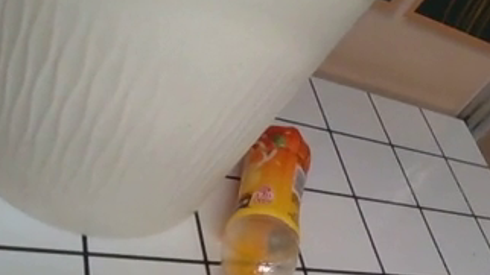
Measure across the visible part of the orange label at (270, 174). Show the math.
Real size ≈ 5.6 cm
Endpoints: (244, 169), (305, 182)
Apparent size = √((305 − 244)² + (182 − 169)²) = 62 px
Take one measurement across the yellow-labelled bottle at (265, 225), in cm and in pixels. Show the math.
Real size ≈ 5.8 cm
Endpoints: (228, 221), (298, 230)
Apparent size = √((298 − 228)² + (230 − 221)²) = 71 px
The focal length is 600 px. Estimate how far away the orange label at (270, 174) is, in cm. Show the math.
Distance = focal length × real size / apparent size = 600 × 5.6 / 62 = 54.2 cm
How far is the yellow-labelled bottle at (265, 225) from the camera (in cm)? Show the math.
Distance = focal length × real size / apparent size = 600 × 5.8 / 71 = 49.0 cm
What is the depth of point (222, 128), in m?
0.387
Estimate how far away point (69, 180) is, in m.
0.405
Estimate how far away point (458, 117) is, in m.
0.980
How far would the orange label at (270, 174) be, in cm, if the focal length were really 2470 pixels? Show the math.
Distance = focal length × real size / apparent size = 2470 × 5.6 / 62 = 223.1 cm
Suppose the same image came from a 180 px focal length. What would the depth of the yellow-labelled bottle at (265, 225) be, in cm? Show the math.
Distance = focal length × real size / apparent size = 180 × 5.8 / 71 = 14.7 cm
